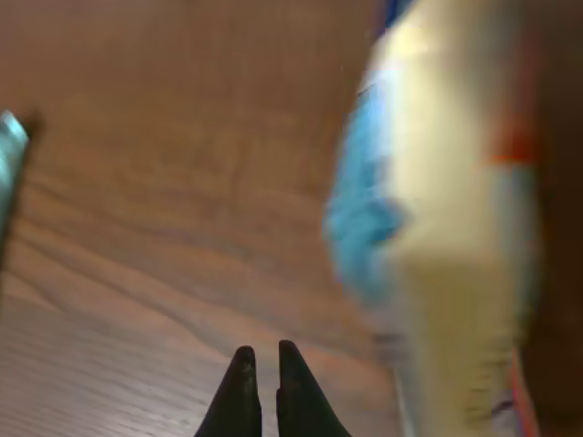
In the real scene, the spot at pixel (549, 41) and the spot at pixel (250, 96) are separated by 146 millimeters, point to point.
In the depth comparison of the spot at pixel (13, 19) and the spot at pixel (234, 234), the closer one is the spot at pixel (234, 234).
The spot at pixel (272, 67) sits 227 millimeters from the camera.
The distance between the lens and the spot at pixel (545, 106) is 212 millimeters.
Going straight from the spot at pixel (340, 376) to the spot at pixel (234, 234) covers 84 millimeters.
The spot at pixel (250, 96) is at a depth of 226 millimeters.
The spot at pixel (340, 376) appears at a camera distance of 199 millimeters.
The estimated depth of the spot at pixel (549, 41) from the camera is 217 millimeters.
